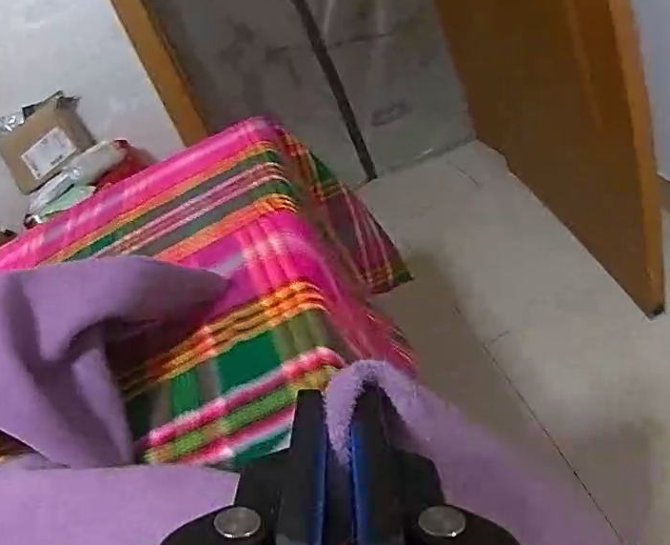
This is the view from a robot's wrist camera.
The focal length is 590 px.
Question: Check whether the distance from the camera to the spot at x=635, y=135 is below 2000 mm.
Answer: yes

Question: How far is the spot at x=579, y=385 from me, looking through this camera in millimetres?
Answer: 1022

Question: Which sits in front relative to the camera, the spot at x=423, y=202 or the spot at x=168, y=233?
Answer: spot at x=168, y=233

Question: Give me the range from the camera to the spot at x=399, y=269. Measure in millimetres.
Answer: 880

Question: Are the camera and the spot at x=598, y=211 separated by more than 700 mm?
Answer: yes

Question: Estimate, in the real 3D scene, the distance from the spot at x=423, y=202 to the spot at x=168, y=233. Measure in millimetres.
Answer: 1347

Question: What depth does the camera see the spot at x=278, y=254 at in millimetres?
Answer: 373

